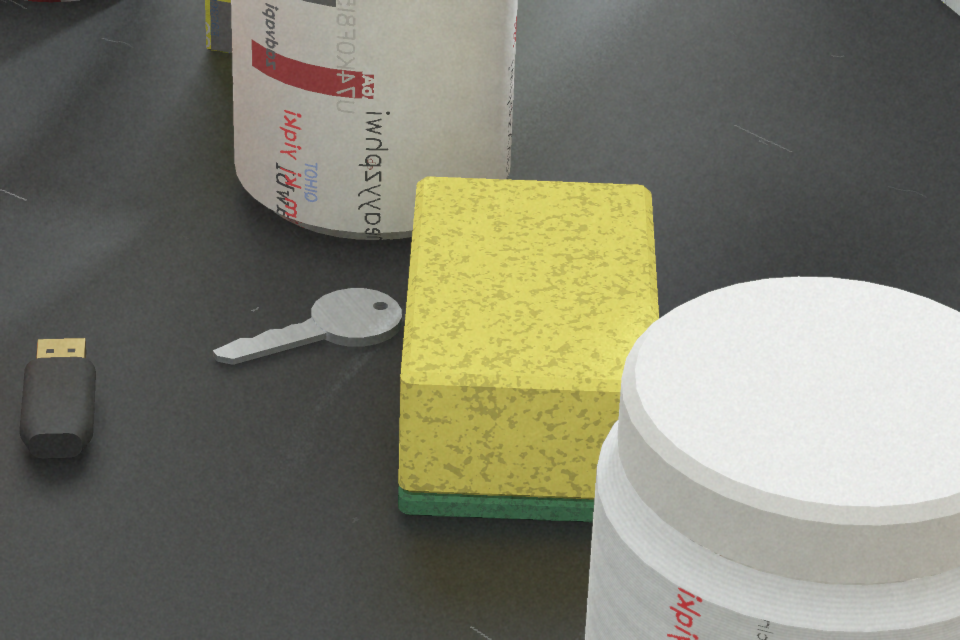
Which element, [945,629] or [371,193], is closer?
[945,629]

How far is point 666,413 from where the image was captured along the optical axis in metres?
0.417

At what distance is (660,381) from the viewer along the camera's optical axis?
424mm

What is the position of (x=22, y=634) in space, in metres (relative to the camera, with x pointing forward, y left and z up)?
(0.591, 0.101, -0.069)

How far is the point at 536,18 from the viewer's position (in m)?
0.849

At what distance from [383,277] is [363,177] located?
27 millimetres

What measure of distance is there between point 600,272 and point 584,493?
2.24 inches

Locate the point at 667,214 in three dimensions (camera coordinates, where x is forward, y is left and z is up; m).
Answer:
(0.751, -0.052, 0.030)

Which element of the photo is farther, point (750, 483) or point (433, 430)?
point (433, 430)

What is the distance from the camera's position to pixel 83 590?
1.983 feet

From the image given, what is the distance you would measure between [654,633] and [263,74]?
1.064 feet

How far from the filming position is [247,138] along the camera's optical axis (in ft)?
2.403

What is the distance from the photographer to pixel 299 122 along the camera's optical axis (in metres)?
0.713

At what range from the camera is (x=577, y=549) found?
62.3cm

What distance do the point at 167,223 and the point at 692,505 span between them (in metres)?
0.355

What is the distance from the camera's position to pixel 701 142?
786 millimetres

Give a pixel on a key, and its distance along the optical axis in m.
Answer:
(327,322), 0.694 m

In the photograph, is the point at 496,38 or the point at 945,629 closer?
the point at 945,629
